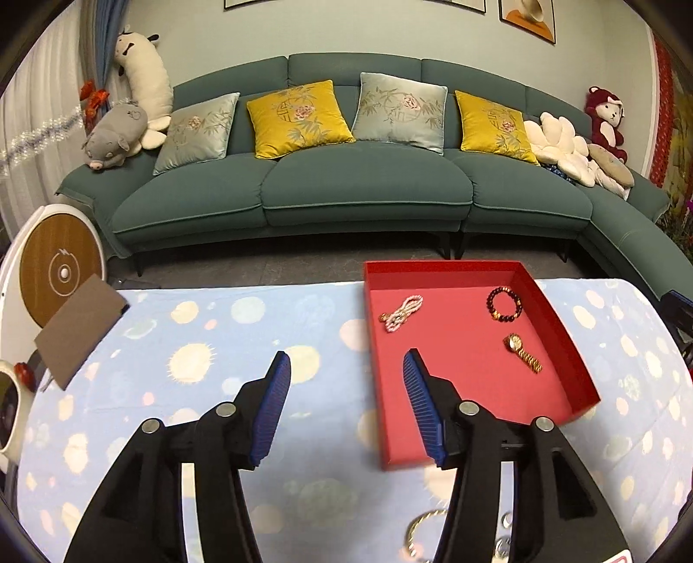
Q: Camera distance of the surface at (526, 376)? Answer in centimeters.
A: 25.7
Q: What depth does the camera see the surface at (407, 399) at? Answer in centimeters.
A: 25.0
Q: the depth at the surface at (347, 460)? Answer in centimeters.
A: 20.7
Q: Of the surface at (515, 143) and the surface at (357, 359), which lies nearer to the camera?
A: surface at (357, 359)
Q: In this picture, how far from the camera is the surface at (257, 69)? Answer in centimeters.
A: 99.2
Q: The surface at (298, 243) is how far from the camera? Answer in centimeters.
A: 116.9
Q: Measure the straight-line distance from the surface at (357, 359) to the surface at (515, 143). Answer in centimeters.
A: 128.4
